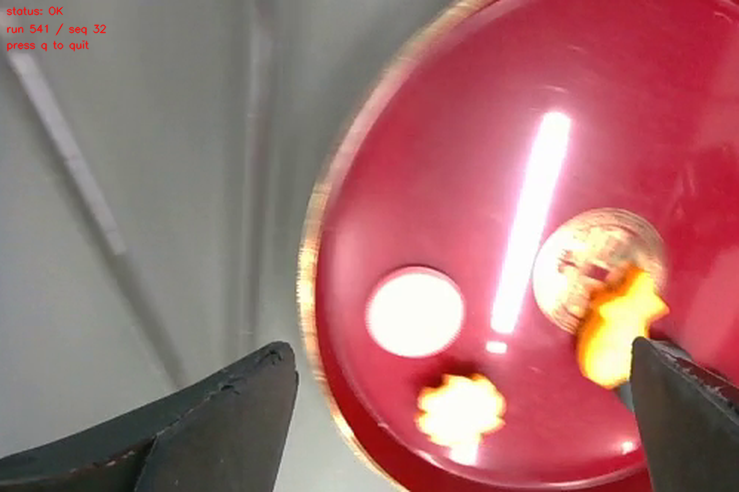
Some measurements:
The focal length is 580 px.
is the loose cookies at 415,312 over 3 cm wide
yes

